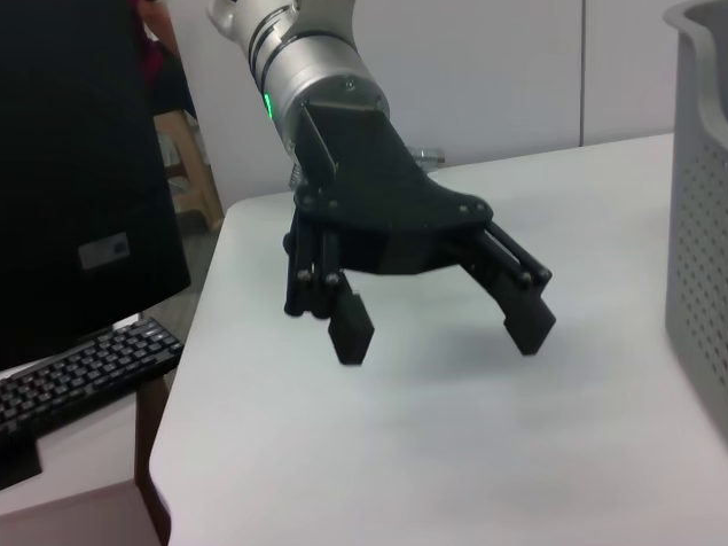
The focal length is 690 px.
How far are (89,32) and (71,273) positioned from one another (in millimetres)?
233

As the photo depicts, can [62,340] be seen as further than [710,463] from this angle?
Yes

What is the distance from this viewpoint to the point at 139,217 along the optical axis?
72.8 cm

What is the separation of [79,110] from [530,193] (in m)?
0.42

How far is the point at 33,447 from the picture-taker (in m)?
0.74

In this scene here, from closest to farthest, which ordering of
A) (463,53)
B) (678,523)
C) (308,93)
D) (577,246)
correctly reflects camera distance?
(678,523) → (308,93) → (577,246) → (463,53)

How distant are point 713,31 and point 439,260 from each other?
20.6 cm

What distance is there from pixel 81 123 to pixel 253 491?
1.401ft

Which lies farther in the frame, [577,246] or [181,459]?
[577,246]

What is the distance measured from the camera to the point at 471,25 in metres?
0.68

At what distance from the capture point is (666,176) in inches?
24.98

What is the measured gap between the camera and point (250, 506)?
360 mm

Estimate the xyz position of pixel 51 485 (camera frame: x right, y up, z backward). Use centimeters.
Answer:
(-30.6, -20.8, -68.8)

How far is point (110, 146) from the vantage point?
2.213 ft

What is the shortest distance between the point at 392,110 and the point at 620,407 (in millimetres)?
427

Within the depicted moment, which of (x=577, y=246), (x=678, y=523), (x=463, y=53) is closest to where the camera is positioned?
(x=678, y=523)

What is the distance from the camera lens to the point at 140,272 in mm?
757

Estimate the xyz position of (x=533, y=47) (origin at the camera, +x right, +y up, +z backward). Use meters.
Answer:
(0.167, 0.221, -0.687)

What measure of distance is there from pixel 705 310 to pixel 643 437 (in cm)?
7.3

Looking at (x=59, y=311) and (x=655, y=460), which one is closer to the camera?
(x=655, y=460)

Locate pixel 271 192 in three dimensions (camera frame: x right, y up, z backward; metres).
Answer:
(-0.101, 0.088, -0.757)

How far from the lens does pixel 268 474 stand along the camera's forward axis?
378mm

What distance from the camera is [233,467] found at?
388 millimetres
